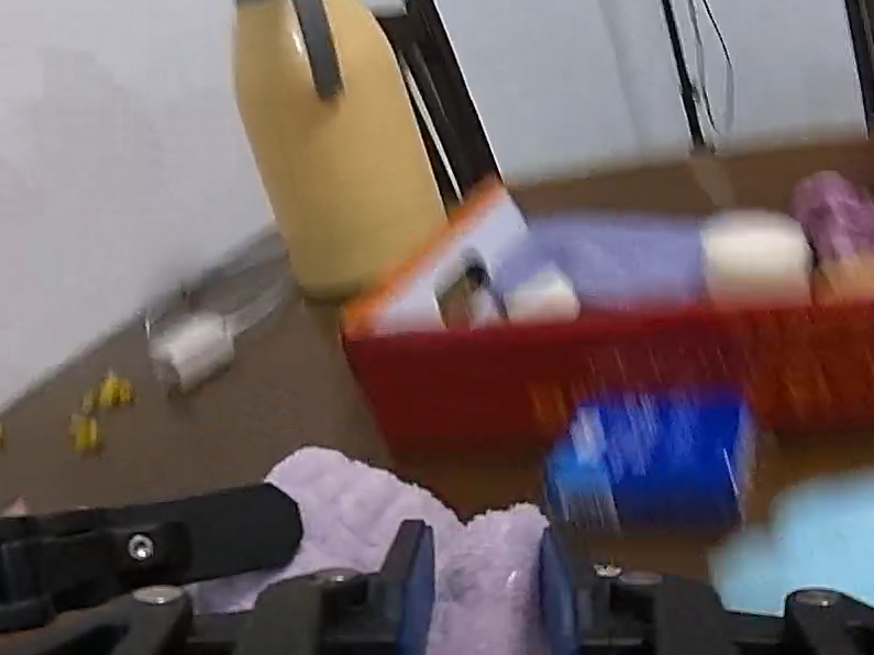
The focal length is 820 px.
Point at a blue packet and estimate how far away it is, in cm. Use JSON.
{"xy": [650, 457], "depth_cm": 30.1}
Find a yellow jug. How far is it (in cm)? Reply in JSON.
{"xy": [320, 106], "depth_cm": 59.3}
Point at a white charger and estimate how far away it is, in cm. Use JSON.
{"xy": [194, 347], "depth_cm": 57.9}
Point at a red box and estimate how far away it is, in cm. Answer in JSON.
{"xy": [705, 358], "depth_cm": 31.8}
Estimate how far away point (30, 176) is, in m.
0.70
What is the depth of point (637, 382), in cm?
33.6
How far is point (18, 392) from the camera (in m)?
0.70
